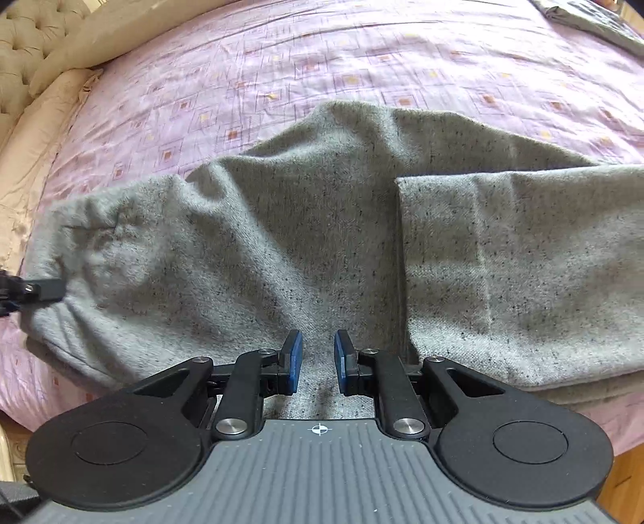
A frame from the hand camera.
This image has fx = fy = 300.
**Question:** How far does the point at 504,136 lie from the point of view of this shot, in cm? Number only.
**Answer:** 17.5

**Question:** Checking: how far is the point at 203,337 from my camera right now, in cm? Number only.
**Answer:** 17.5

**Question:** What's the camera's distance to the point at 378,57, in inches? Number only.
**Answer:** 10.3

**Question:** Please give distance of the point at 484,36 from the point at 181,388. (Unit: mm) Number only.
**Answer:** 443

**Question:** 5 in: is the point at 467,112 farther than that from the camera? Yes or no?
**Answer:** Yes.

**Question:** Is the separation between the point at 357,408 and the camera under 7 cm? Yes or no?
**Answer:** No.

